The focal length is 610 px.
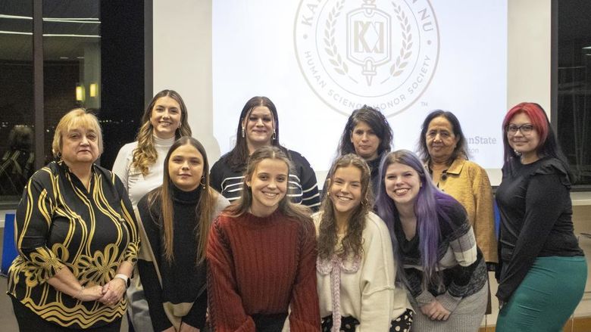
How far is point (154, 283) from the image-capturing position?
247 centimetres

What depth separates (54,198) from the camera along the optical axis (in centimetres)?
226

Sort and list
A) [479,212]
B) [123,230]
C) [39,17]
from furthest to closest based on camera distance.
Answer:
[39,17] > [479,212] > [123,230]

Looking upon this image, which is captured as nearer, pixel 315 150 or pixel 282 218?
pixel 282 218

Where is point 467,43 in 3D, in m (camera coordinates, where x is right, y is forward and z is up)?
(1.25, 4.40, 0.89)

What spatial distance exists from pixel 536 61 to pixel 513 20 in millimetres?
355

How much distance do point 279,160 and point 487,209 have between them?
1.15 m

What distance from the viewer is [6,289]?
3.83 metres

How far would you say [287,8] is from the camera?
13.0ft

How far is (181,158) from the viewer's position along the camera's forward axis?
2480 mm

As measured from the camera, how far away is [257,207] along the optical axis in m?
2.39

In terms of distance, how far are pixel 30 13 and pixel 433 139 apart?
8.96ft

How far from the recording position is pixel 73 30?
4117 mm

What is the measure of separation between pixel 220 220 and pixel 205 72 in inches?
63.5

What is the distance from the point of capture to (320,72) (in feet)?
13.4

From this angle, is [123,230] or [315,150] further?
[315,150]

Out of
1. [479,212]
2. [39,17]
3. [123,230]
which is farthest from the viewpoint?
[39,17]

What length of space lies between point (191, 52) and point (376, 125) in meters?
1.37

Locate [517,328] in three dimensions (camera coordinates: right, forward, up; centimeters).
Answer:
(96, 263, -71)

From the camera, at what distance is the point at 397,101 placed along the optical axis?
4262mm

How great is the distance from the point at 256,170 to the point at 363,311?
2.25 ft

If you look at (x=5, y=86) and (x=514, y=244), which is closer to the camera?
(x=514, y=244)

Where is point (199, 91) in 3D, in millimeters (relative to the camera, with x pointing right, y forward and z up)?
(-595, 3754, 461)
